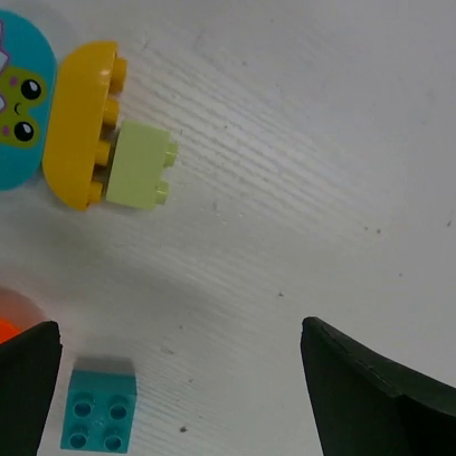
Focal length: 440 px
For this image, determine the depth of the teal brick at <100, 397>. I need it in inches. 7.9
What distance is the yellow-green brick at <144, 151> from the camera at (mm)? 170
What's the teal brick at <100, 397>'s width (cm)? 3.0
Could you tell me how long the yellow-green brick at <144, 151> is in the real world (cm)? 3.2
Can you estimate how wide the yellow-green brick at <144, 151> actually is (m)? 0.019
